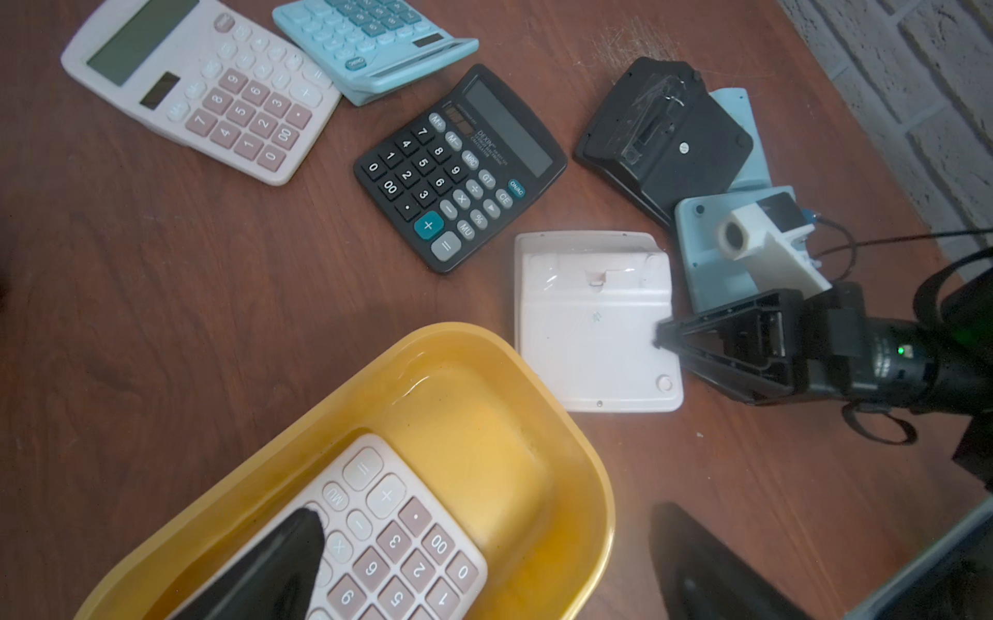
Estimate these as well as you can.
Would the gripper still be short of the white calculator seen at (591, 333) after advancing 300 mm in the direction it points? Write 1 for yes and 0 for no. 0
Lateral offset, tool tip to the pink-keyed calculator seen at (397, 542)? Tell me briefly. About 54 mm left, I think.
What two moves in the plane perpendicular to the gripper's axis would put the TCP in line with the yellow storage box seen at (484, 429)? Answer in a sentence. The alignment correction needed for the yellow storage box seen at (484, 429) in gripper coordinates is 3 mm left and 93 mm down.
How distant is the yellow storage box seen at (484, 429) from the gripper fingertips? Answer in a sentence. The fingertips are 159 mm from the yellow storage box seen at (484, 429).
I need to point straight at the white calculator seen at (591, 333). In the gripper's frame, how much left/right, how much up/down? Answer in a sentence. To line the gripper up with the white calculator seen at (591, 333) in its own frame, it should move 77 mm right and 39 mm down.
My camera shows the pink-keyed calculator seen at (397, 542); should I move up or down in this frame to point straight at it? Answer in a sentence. Move down in the image.
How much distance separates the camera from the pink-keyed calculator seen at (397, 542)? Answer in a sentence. It's 206 mm away.
